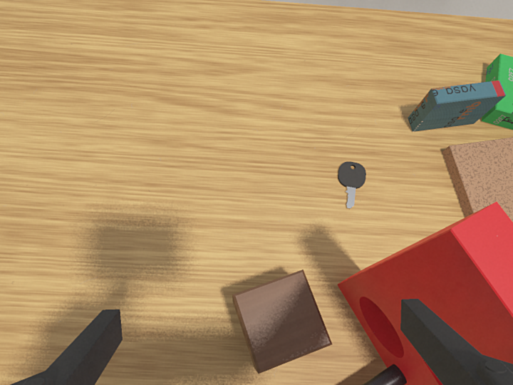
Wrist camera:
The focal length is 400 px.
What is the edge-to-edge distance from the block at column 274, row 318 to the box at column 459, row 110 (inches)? 7
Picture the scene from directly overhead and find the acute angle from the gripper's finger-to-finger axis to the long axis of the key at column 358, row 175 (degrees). 78
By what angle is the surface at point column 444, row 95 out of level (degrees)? 0
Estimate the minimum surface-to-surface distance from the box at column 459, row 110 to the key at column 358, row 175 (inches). 2
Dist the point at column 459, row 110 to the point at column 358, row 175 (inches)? 4
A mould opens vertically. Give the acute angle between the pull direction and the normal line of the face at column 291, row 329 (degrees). 0
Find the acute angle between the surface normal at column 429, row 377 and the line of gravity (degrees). 90
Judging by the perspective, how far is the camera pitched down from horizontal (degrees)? 70
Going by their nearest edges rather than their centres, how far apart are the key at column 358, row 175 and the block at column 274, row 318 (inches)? 3
